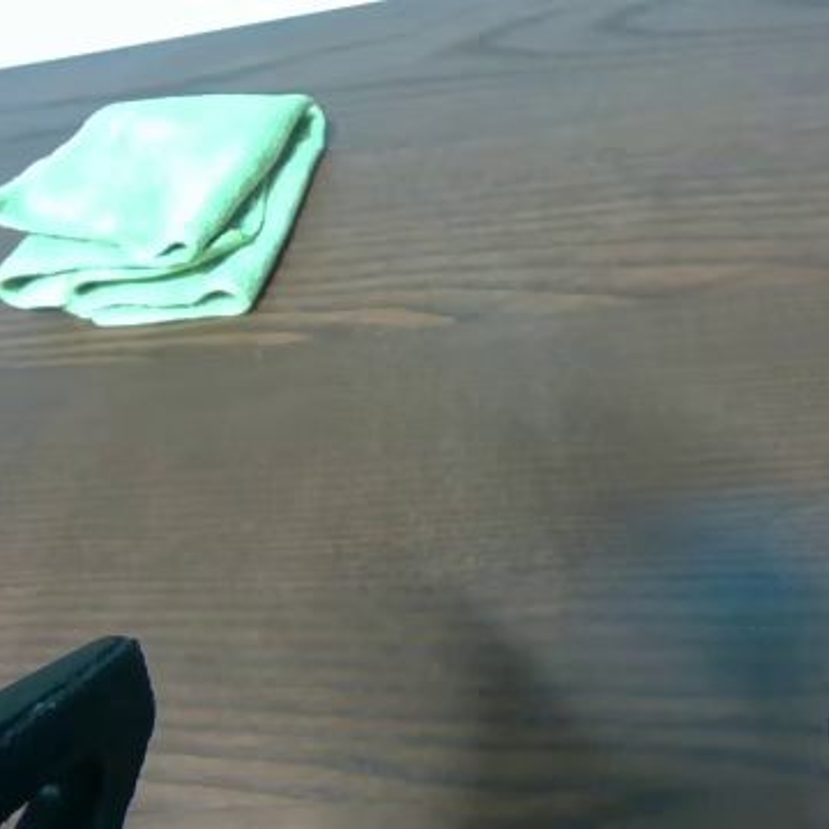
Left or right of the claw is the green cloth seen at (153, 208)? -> left
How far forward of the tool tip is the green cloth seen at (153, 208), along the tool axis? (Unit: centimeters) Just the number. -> 29.1
